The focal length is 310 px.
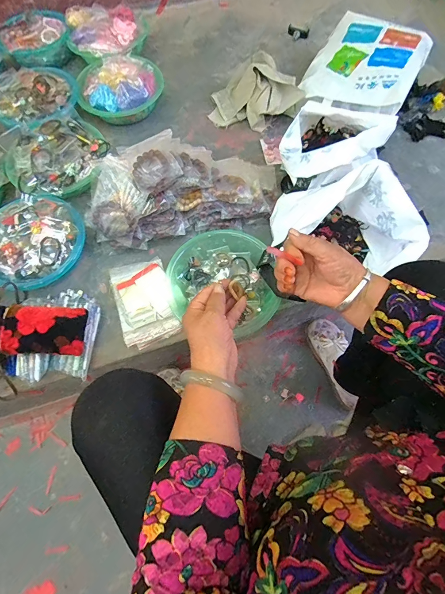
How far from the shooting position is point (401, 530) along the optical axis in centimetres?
20.3

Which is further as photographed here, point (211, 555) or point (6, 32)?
point (6, 32)

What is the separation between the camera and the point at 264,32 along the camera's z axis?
1.07 m

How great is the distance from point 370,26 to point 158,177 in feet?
2.47

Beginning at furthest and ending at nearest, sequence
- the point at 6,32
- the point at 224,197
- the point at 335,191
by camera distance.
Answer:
1. the point at 6,32
2. the point at 224,197
3. the point at 335,191

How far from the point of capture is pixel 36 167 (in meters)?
0.74

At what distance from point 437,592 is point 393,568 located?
2.7 centimetres

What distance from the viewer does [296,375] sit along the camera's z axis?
2.718 ft

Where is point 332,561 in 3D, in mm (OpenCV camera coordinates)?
(71, 172, 204)

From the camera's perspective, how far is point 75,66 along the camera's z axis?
1018mm

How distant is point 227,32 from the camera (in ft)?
3.66

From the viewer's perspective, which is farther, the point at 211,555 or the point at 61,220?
the point at 61,220

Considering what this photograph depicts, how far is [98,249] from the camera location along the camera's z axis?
748mm

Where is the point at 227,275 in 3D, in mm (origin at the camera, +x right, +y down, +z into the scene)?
(10, -45, 678)

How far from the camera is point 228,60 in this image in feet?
3.32

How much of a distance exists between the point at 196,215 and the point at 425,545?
670 millimetres

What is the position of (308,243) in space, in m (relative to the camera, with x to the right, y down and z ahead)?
(0.101, -0.062, 0.367)

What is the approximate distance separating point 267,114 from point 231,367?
77.4 cm

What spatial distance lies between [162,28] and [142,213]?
0.88 metres

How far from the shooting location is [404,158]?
86.0cm

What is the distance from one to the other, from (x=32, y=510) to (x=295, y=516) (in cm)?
75.9

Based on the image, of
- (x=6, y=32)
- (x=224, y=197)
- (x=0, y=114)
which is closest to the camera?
(x=224, y=197)

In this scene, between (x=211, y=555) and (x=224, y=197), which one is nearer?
(x=211, y=555)
